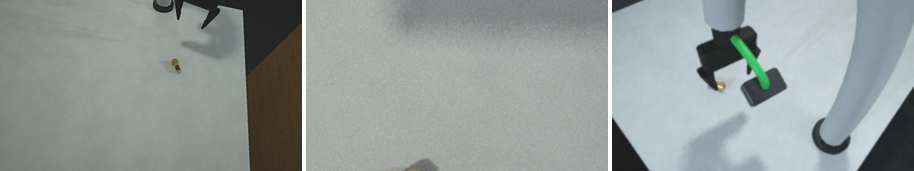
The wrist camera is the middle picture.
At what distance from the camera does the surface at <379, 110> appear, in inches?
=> 8.9 inches
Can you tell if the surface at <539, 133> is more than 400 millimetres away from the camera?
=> No
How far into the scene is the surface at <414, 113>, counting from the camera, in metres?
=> 0.231 metres
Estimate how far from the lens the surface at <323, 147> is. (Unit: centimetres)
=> 23.3 centimetres
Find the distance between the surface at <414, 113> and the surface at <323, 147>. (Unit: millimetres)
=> 57 millimetres
